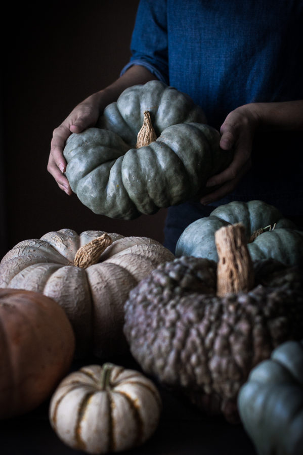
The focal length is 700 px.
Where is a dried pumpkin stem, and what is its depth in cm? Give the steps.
Pixel: (233, 261)
Endpoints: (230, 224), (234, 292)
Apparent size = √((234 − 230)² + (292 − 224)²) = 68 px
Actual size ≈ 7.7 cm
Distance from the camera = focal length × actual size ÷ apparent size = 700 × 7.7 ÷ 68 = 79.3 cm
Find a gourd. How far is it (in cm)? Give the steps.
Pixel: (143, 153)
Endpoints: (71, 183), (210, 127)
Apparent size = √((210 − 71)² + (183 − 127)²) = 150 px
Actual size ≈ 23.2 cm
Distance from the camera = focal length × actual size ÷ apparent size = 700 × 23.2 ÷ 150 = 108.3 cm
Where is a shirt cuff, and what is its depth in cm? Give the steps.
Pixel: (147, 67)
Endpoints: (127, 63), (167, 79)
Apparent size = √((167 − 127)² + (79 − 63)²) = 43 px
Actual size ≈ 8.3 cm
Distance from the camera = focal length × actual size ÷ apparent size = 700 × 8.3 ÷ 43 = 135.1 cm
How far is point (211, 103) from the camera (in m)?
1.275
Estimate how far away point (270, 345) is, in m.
0.744
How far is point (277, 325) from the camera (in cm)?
74.6
